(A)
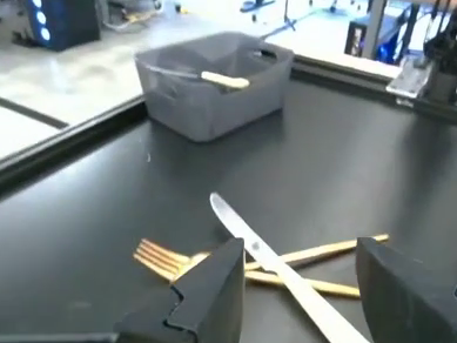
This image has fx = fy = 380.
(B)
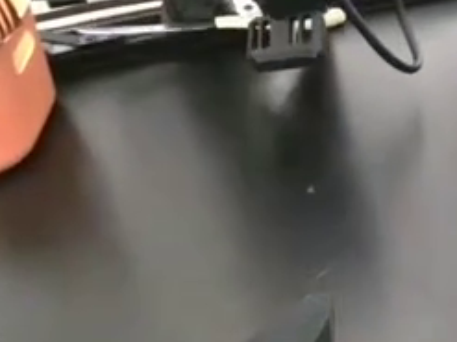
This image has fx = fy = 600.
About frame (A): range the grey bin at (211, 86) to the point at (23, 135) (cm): 201.7
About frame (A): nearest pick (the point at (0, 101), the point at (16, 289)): point at (16, 289)
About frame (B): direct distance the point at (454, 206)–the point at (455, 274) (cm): 5.3
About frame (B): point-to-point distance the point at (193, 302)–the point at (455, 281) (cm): 13.2
